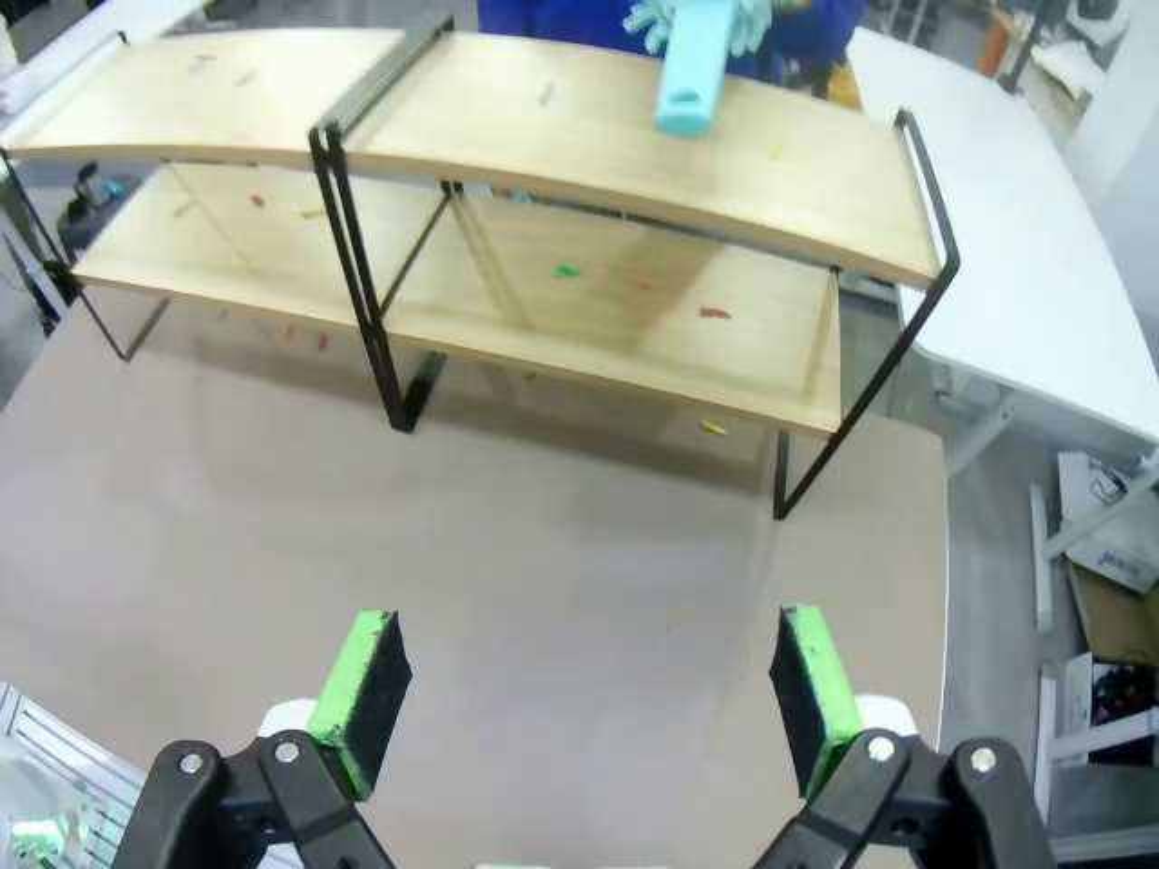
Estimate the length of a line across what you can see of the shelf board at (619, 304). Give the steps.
Real size: about 39.5 cm
Edge pixels: (417, 260), (840, 353)
Size in the image = sqrt((840 - 417)^2 + (353 - 260)^2) = 433 px
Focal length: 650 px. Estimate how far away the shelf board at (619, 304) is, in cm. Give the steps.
Depth = focal length * real size / size in the image = 650 * 39.5 / 433 = 59.3 cm
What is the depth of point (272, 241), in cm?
58.7
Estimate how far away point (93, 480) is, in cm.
61.5
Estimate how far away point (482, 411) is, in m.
0.69
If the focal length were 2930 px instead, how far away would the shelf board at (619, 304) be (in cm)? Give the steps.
Depth = focal length * real size / size in the image = 2930 * 39.5 / 433 = 267.3 cm
